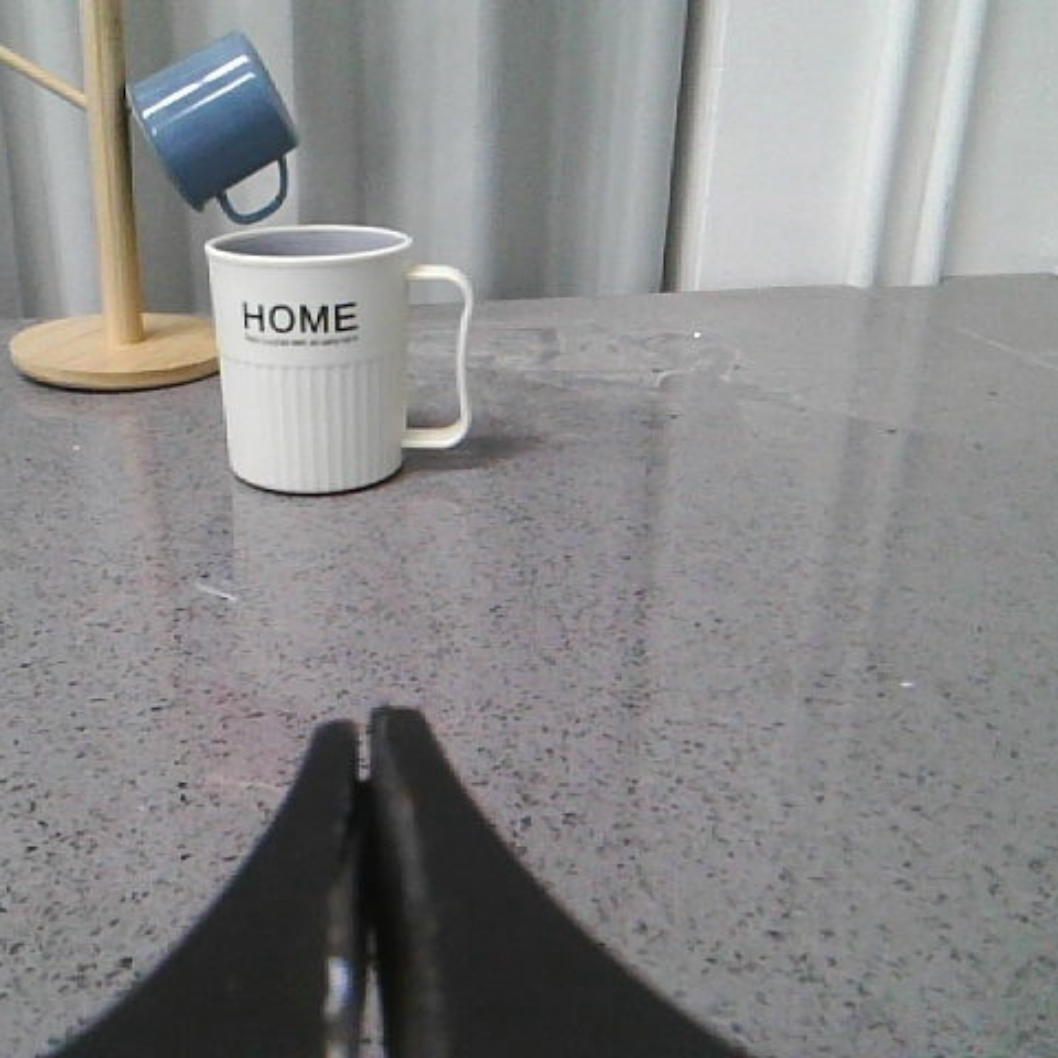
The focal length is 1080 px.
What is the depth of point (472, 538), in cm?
38.5
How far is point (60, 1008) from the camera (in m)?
0.196
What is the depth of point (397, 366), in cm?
41.9
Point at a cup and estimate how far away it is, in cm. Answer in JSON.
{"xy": [309, 298], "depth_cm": 38.4}
